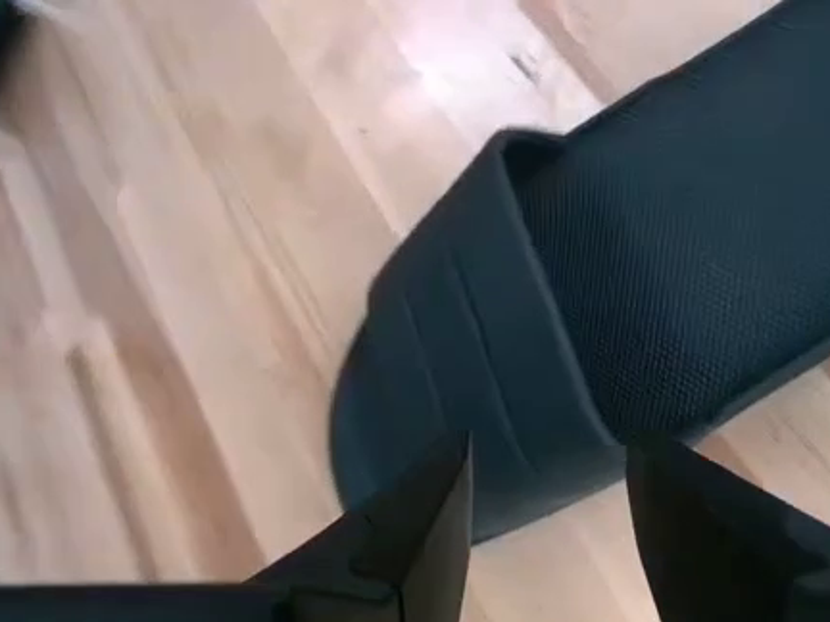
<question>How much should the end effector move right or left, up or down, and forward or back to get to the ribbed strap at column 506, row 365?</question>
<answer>0.3 inches left, 0.1 inches up and 1.5 inches forward</answer>
